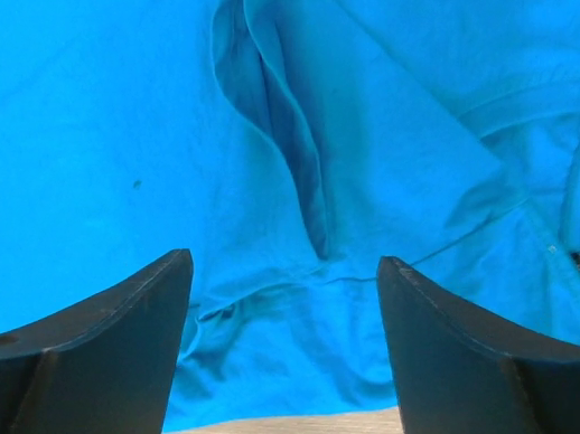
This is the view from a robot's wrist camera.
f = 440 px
please estimate depth for the point at (485,243)
In inches, please. About 8.9 inches.
Find how much deeper the point at (289,290) is than the point at (91,340) in this image. In inches, please. About 7.1 inches.
Give me the range from the camera to the point at (28,315). In inches, please. About 11.8 inches.
How much farther from the camera is the point at (197,139) than the point at (71,339)? In inches, please. About 6.7 inches.
Estimate depth: the point at (461,270). In inches, please. About 9.1 inches.
